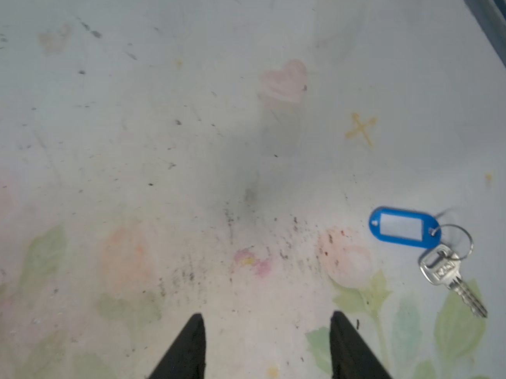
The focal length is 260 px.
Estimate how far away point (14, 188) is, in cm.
20.5
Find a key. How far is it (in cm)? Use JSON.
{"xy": [439, 268], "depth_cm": 18.3}
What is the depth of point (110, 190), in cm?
20.1
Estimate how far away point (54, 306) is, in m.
0.192
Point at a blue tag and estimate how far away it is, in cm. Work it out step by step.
Location: (398, 226)
Edge pixels: (369, 221), (441, 233)
Size in the image = √((441 − 369)² + (233 − 221)²) = 73 px
True size ≈ 5.0 cm
Depth = focal length × true size ÷ size in the image = 260 × 5.0 ÷ 73 = 17.8 cm
